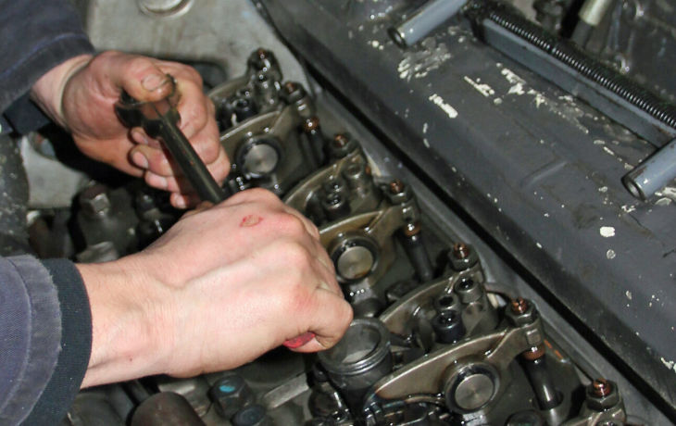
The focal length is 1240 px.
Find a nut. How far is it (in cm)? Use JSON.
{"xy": [230, 394], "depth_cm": 83.6}
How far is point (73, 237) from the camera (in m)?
1.110
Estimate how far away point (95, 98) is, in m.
0.953
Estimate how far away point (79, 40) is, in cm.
97.4
